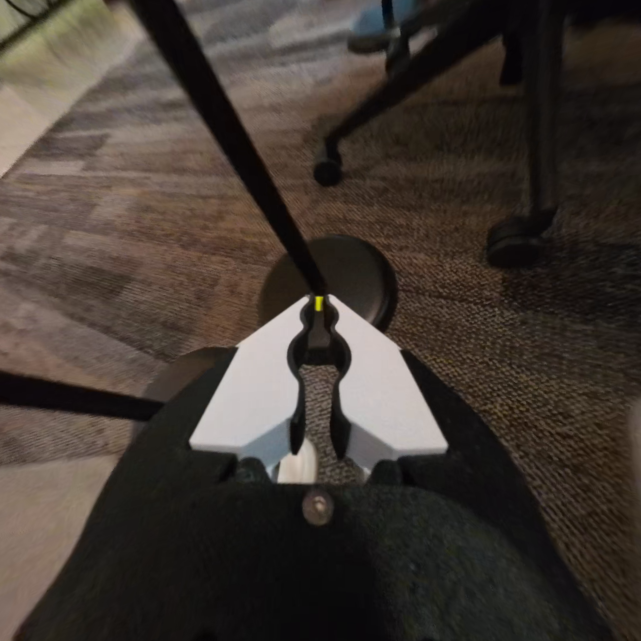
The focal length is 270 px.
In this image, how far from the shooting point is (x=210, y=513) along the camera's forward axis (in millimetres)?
49

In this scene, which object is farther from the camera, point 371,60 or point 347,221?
point 371,60

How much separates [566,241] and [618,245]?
56 millimetres

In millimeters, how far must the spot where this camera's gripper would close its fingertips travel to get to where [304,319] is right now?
43

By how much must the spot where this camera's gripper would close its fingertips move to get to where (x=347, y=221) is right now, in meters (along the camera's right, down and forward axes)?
(0.053, -0.183, 0.382)

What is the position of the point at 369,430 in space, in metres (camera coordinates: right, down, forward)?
(0.012, 0.028, 0.067)

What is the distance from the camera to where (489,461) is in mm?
61

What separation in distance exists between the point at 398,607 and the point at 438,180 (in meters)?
0.604

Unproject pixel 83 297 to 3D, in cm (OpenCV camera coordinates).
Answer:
(-60.9, -5.9, 69.1)

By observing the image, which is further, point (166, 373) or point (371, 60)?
point (371, 60)

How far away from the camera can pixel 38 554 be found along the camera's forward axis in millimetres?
442

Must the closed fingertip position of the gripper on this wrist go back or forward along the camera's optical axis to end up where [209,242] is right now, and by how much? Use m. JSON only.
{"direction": "forward", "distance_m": 0.484}

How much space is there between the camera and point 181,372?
0.463 m

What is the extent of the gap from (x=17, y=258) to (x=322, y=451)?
121.3 cm

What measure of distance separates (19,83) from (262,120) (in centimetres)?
325.3

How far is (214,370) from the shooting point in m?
0.085

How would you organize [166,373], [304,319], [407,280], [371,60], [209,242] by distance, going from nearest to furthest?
[304,319]
[407,280]
[166,373]
[209,242]
[371,60]

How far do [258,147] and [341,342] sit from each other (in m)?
0.838

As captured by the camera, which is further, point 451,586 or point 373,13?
point 373,13

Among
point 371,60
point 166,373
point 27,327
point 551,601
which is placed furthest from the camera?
point 371,60

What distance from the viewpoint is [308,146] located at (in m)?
0.685

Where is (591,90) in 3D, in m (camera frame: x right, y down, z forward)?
(0.502, -0.426, 0.499)

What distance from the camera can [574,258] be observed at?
0.378 m

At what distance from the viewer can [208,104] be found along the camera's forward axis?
0.671ft

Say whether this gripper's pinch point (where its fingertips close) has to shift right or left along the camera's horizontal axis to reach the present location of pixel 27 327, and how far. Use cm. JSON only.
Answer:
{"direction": "left", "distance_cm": 77.4}

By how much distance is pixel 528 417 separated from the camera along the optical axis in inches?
12.46

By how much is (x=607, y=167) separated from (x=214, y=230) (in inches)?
29.30
